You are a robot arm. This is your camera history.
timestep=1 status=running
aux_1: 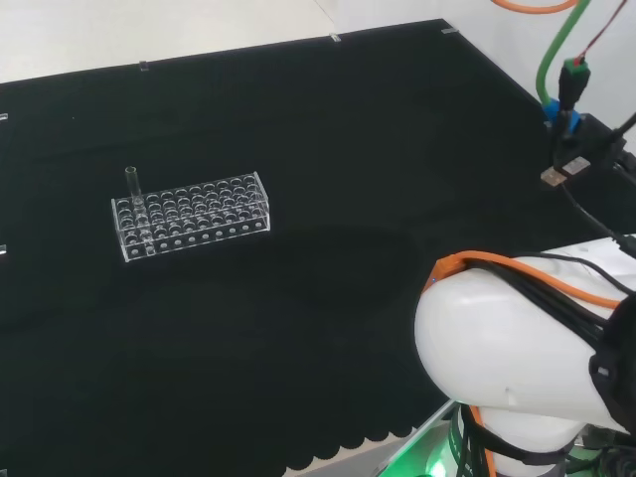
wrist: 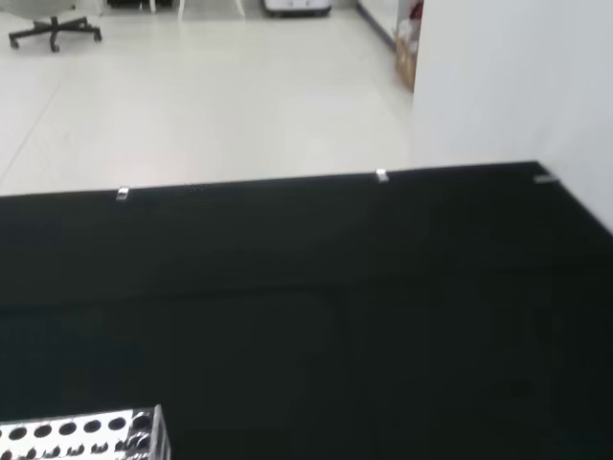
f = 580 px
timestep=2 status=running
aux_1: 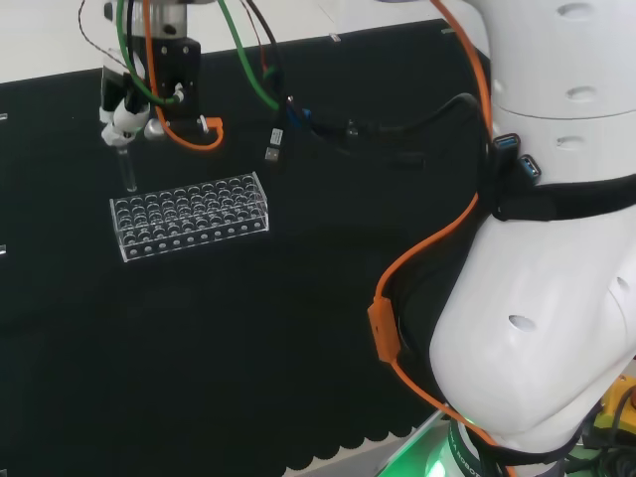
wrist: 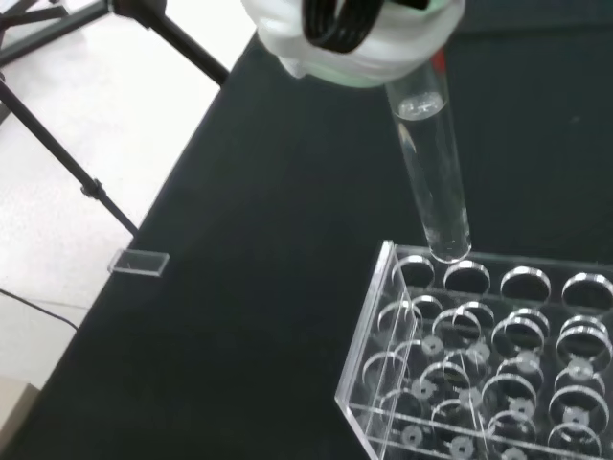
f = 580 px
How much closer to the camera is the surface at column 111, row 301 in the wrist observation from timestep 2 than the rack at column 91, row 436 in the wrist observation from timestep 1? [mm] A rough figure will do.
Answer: 179 millimetres
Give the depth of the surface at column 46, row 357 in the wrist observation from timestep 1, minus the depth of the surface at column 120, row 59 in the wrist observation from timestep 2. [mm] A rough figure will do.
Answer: -1499 millimetres
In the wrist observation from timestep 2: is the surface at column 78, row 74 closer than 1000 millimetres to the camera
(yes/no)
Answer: no
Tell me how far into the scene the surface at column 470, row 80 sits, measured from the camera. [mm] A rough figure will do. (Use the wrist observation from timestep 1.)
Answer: 1429 millimetres
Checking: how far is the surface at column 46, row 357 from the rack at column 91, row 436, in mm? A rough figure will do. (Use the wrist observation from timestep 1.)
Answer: 203 millimetres
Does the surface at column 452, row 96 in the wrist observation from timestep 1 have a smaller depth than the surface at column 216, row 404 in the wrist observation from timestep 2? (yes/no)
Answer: no
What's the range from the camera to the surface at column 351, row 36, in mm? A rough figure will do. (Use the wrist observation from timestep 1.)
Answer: 4055 millimetres
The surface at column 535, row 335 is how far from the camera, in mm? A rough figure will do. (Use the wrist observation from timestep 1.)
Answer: 790 millimetres
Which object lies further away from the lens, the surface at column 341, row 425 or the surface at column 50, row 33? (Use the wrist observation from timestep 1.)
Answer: the surface at column 50, row 33
